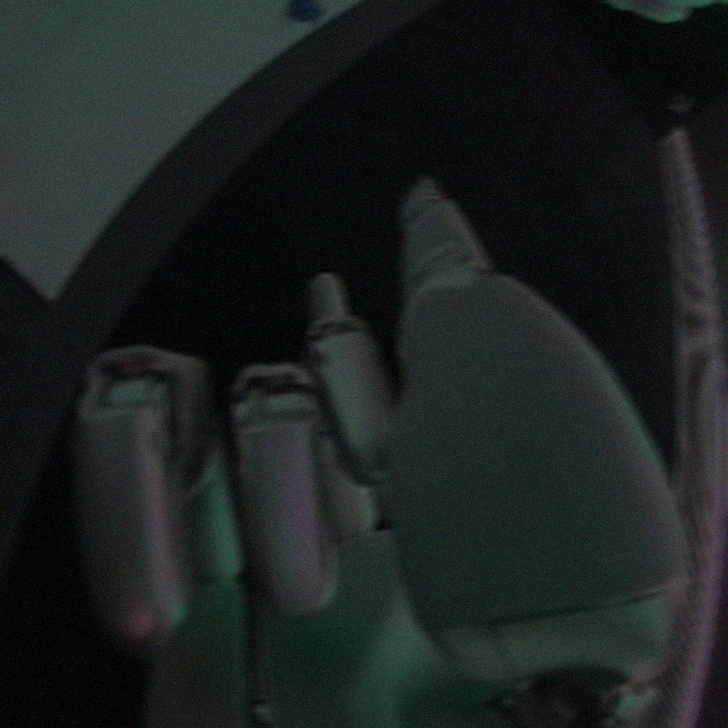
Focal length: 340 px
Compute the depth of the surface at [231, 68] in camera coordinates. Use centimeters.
I'd estimate 19.7 centimetres.
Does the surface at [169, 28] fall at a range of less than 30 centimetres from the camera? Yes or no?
yes
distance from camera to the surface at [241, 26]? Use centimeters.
Approximately 17.3 centimetres.
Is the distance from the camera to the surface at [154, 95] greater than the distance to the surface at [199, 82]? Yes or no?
no
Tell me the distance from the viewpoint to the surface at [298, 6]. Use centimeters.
The depth is 19.5 centimetres.
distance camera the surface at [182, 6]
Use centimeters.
The depth is 12.2 centimetres.
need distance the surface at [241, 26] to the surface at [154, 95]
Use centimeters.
Estimated: 7.1 centimetres.
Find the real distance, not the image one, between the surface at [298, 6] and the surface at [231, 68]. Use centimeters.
Around 6.4 centimetres, point to point.
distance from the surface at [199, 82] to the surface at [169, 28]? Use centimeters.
They're about 5.4 centimetres apart.
